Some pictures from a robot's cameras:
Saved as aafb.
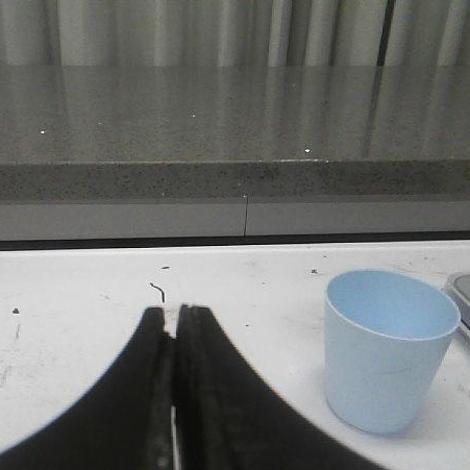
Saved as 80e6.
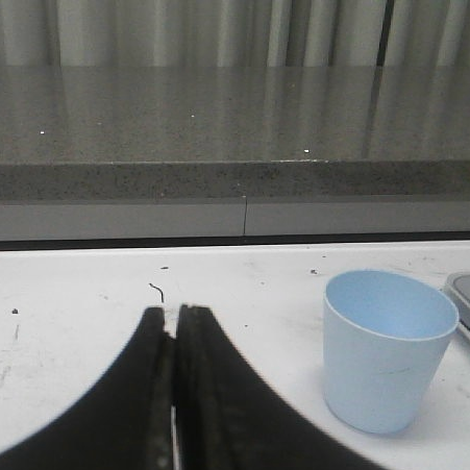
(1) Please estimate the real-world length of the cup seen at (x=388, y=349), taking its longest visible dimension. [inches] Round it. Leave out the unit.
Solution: 4
